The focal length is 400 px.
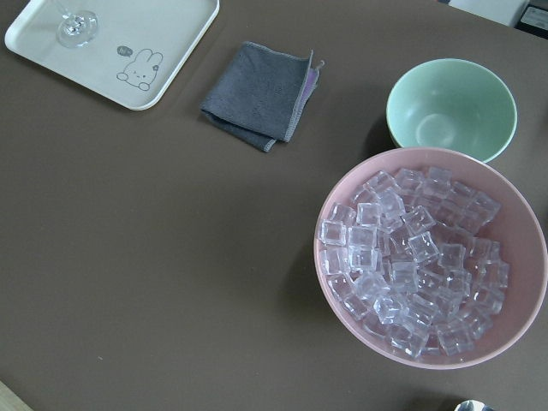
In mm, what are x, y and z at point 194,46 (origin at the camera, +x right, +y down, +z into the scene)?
(-115, -227, 570)

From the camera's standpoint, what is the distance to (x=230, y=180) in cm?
50.5

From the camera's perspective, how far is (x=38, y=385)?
46.2 centimetres

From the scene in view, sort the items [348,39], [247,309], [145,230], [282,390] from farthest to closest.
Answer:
[348,39], [145,230], [247,309], [282,390]

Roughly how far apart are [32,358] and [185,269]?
212 mm

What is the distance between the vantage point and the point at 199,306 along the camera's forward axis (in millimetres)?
462

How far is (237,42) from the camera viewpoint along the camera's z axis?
56.8 centimetres

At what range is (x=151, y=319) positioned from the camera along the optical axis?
1.530ft

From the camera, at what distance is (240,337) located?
445mm

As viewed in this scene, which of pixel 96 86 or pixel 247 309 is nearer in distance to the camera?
pixel 247 309

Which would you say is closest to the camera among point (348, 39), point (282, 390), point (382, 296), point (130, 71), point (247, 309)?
point (382, 296)

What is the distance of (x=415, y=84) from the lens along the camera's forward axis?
46.1cm

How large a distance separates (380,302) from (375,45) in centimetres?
34.7

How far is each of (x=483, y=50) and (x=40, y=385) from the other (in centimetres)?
68.1

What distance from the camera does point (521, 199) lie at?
35.7 centimetres

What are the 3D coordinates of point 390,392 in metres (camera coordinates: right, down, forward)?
(0.119, 0.194, 0.407)

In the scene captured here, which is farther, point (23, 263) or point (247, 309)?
point (23, 263)

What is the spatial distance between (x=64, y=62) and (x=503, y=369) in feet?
2.31

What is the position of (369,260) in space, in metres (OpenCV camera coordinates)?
(0.092, 0.055, 0.384)

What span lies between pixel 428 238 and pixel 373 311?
0.10m

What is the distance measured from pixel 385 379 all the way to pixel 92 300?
1.156 feet

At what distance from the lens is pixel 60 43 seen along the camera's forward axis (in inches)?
24.30

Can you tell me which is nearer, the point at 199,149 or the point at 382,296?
the point at 382,296
